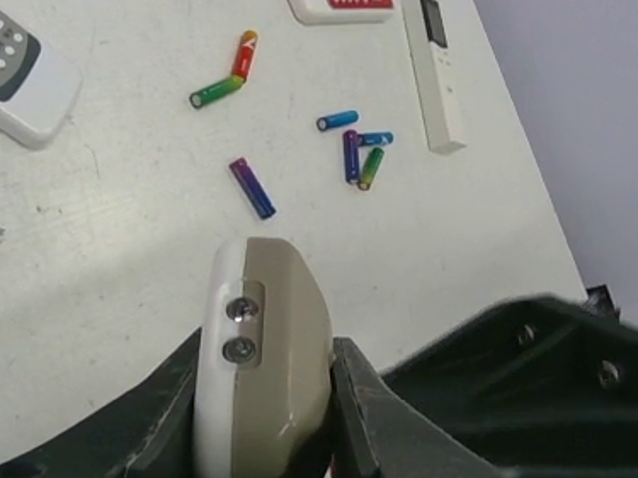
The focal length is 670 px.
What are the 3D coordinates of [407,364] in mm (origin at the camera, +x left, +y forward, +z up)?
(-25, 193, -36)

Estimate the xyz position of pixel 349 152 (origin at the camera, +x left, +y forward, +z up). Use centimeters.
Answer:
(-2.3, 52.5, 6.7)

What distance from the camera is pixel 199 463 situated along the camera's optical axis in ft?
0.316

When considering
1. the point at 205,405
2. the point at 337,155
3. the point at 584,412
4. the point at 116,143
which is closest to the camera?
the point at 205,405

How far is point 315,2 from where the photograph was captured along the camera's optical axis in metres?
0.530

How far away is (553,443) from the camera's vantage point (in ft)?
0.516

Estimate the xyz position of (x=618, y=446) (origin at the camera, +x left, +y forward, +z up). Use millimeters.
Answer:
(-69, 154, -48)

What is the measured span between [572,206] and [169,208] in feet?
1.870

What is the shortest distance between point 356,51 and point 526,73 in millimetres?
306

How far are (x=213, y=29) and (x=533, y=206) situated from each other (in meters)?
0.439

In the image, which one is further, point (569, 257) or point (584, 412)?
point (569, 257)

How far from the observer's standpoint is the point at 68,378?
32.0cm

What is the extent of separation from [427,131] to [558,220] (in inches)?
11.20

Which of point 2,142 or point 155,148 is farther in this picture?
point 155,148

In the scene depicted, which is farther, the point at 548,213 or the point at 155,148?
the point at 548,213

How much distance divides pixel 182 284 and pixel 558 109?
56.5 centimetres

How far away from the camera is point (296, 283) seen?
4.47 inches

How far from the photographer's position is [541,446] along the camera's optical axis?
0.518 ft

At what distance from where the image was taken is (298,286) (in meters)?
0.114

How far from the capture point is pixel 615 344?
0.580 feet

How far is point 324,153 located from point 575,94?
1.312 feet

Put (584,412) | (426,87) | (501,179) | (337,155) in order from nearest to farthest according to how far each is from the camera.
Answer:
(584,412), (337,155), (426,87), (501,179)

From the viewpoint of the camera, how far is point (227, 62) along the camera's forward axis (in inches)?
18.17
